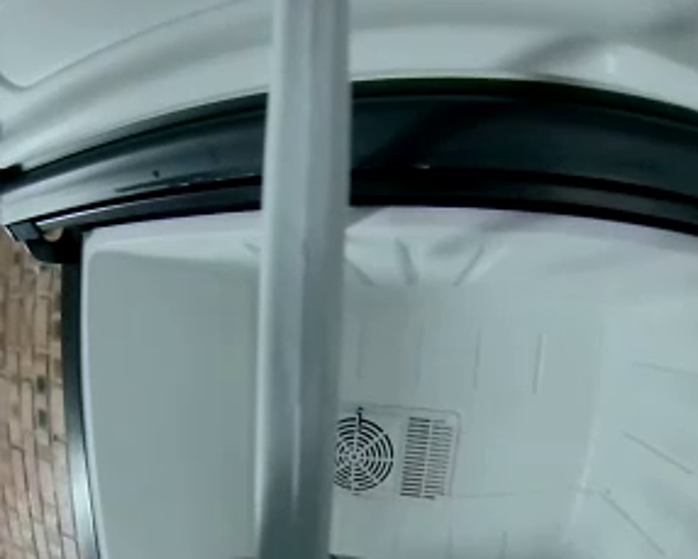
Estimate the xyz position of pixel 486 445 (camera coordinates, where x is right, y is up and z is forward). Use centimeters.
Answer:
(14.1, -15.6, 33.1)

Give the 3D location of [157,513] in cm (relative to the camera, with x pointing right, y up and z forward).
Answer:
(-14.9, -17.8, 22.2)

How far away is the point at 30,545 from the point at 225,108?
1122 mm

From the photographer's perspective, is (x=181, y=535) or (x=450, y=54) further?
(x=181, y=535)

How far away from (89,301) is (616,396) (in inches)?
16.92

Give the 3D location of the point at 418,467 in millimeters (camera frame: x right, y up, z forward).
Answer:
(75, -184, 337)

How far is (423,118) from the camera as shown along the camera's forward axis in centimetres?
10.9

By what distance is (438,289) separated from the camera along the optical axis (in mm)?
353

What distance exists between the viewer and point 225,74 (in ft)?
0.345

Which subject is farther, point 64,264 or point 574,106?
point 64,264

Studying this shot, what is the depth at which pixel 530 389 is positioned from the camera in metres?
0.332

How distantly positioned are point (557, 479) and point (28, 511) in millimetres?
1090

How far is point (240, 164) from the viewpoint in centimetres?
12.5

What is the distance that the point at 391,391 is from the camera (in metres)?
0.351

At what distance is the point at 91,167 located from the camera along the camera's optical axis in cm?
13.3

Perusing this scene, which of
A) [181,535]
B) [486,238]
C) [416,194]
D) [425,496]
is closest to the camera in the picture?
[416,194]

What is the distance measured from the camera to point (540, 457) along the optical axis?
0.319 m

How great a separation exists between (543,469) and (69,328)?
426 mm

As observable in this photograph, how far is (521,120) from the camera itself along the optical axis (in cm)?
10.4

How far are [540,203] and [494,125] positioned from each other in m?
0.046

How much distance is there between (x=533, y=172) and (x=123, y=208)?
0.545ft

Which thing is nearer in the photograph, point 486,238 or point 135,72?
point 135,72

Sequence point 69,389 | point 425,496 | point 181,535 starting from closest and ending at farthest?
point 69,389 → point 181,535 → point 425,496
